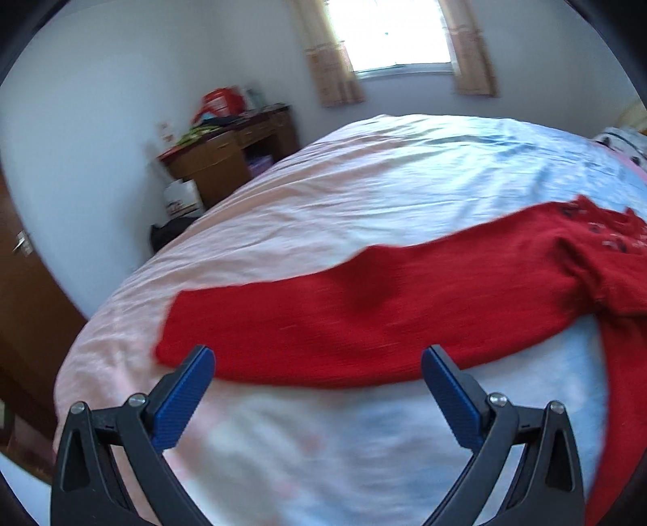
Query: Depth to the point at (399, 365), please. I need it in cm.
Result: about 13.8 cm
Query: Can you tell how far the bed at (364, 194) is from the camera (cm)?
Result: about 33.9 cm
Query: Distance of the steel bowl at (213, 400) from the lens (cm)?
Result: no steel bowl in this image
